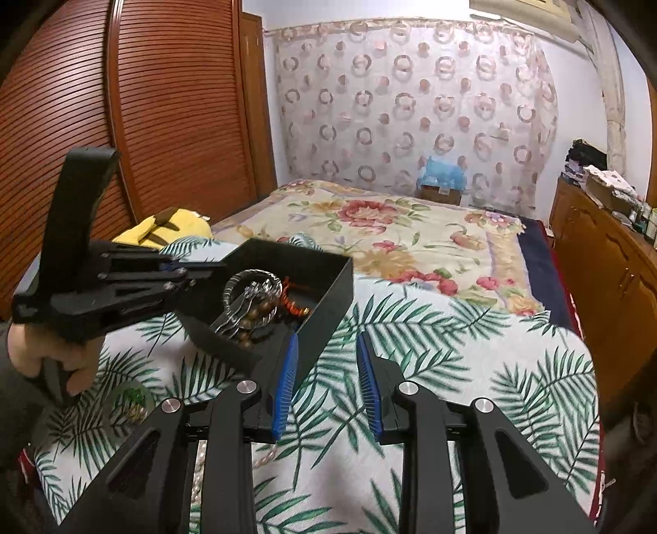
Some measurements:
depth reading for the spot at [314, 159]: 81.9 inches
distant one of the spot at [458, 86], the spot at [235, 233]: The spot at [458, 86]
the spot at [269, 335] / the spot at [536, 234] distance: 50.0 inches
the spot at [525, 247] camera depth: 33.0 inches
